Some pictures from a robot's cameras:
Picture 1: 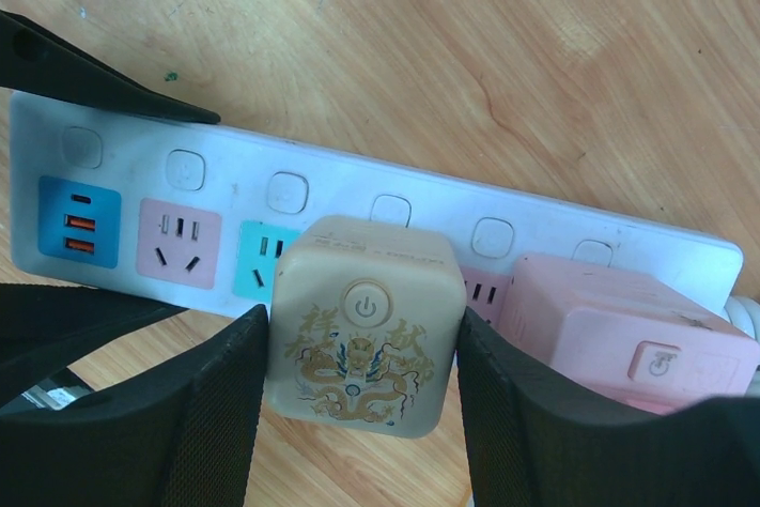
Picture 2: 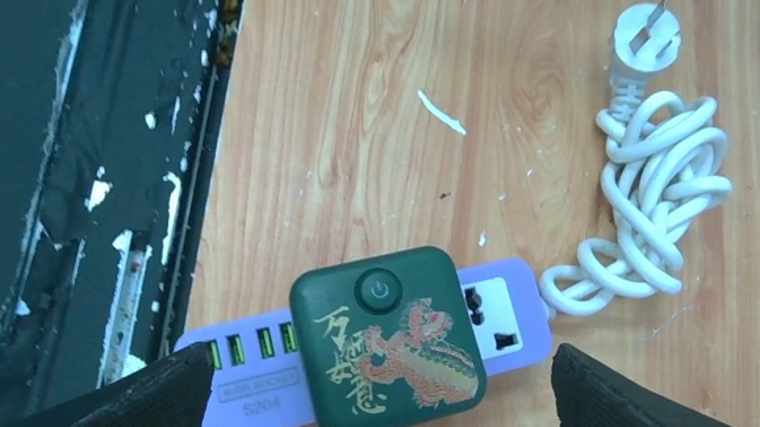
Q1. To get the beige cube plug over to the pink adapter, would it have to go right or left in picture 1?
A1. right

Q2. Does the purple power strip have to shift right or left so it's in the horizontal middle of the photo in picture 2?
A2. right

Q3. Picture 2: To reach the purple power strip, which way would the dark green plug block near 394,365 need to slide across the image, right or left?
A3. left

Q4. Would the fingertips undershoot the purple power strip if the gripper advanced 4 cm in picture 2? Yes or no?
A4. no

